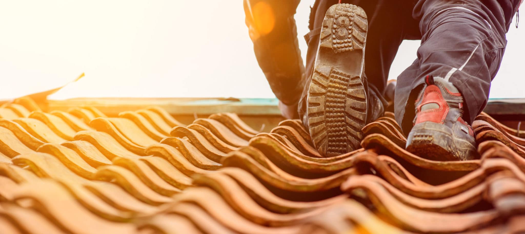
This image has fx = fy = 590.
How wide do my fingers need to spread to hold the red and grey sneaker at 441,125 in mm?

Around 94 mm

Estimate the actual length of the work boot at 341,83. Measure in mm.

Around 294 mm

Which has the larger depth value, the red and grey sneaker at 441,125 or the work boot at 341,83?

The work boot

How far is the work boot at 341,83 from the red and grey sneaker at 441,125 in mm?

Around 249 mm

